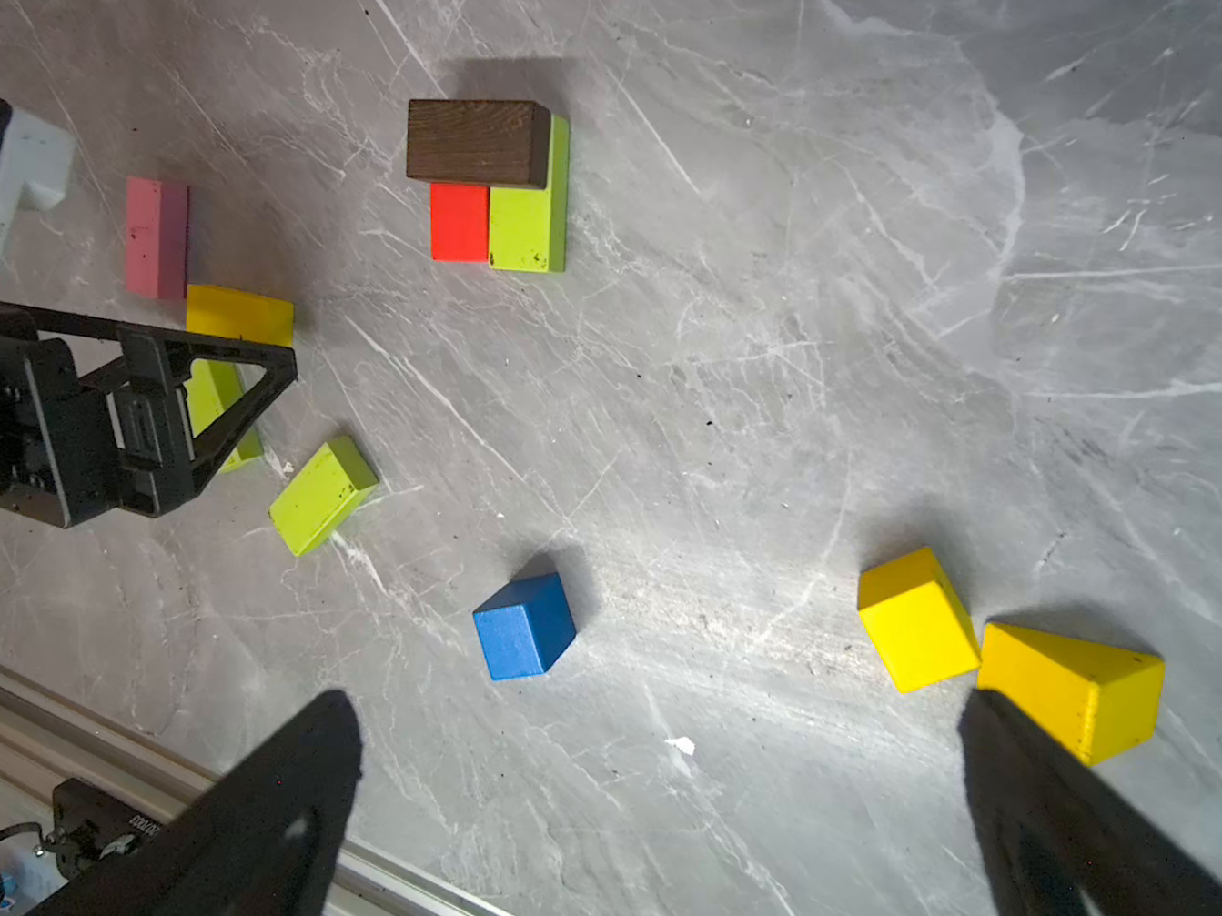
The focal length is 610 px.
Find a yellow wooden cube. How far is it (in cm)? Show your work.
Pixel: (910, 607)
Endpoints: (873, 644), (960, 600)
Span in the image = √((960 − 873)² + (644 − 600)²) = 97 px
Physical span ≈ 3.2 cm
Depth = focal length × physical span ÷ span in the image = 610 × 3.2 ÷ 97 = 20.1 cm
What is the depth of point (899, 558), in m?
0.23
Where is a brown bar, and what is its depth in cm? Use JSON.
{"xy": [473, 141], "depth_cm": 24.4}
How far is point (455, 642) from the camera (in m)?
0.31
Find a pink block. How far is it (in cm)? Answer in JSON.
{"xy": [158, 201], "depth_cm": 33.1}
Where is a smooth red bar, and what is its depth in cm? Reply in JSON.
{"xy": [455, 201], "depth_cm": 26.7}
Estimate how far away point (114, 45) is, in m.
0.35
